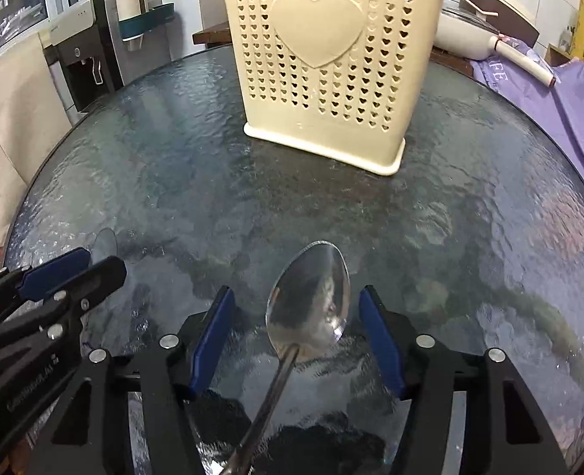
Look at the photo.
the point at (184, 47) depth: 67.1 centimeters
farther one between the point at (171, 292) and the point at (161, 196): the point at (161, 196)
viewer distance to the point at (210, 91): 27.7 centimeters
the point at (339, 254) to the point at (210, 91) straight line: 27.4 centimeters
